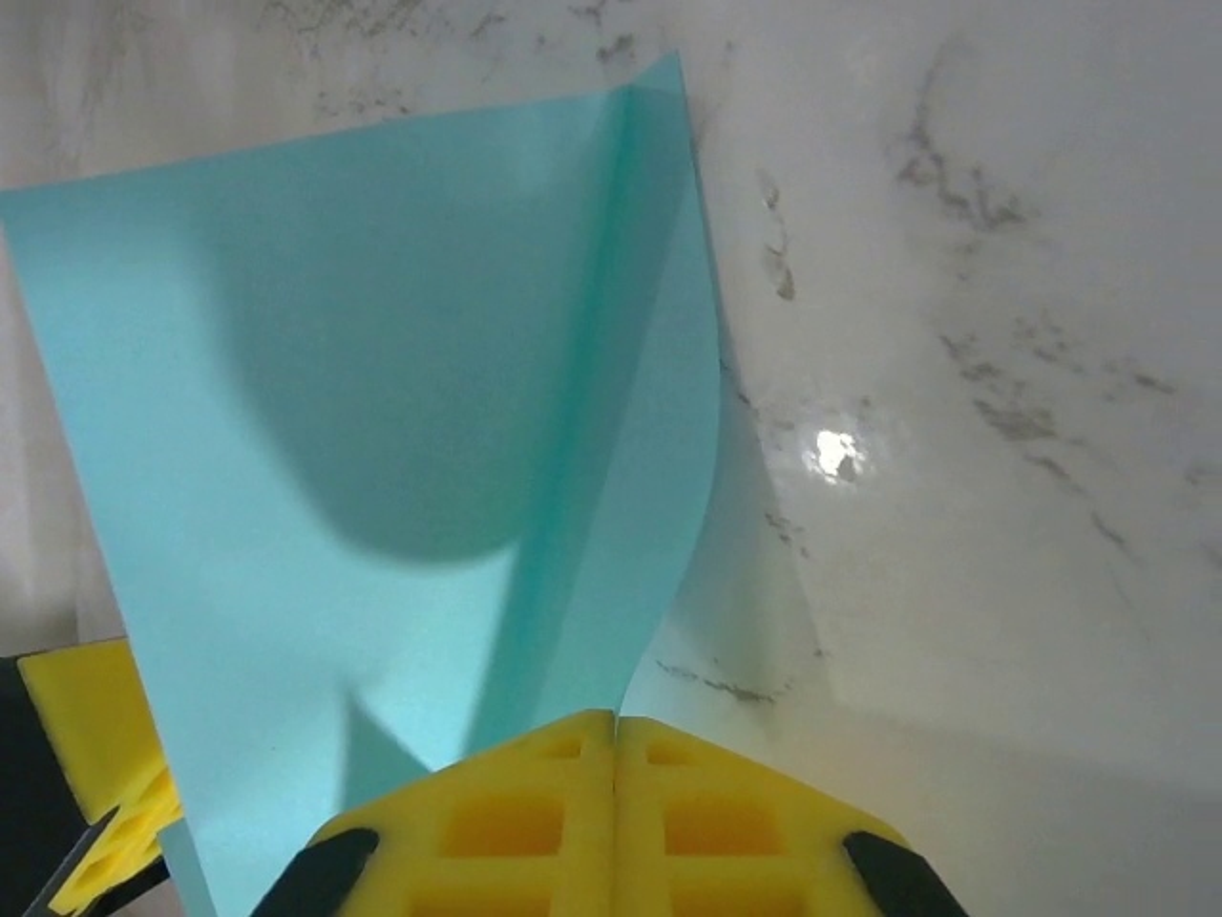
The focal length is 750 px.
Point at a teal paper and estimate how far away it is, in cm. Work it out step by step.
Location: (384, 377)
Edge pixels: (106, 557), (716, 435)
Span in the image = sqrt((716 - 106)^2 + (557 - 435)^2) = 622 px
True span ≈ 8.2 cm
Distance from the camera = focal length * true span / span in the image = 750 * 8.2 / 622 = 9.9 cm
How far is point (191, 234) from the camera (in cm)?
9.3
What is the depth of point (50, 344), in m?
0.091
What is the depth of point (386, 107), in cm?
15.0
